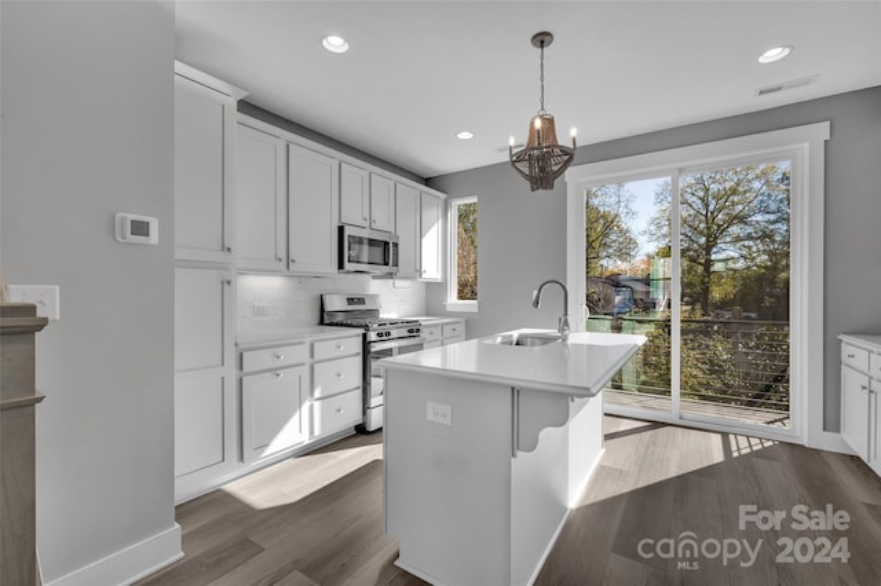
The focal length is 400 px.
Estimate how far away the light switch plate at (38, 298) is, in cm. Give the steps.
Endpoints: (8, 300), (59, 300)
Real size ≈ 18.4 cm
Apparent size = 59 - 8 = 51 px
Distance = focal length * real size / apparent size = 400 * 18.4 / 51 = 144.3 cm
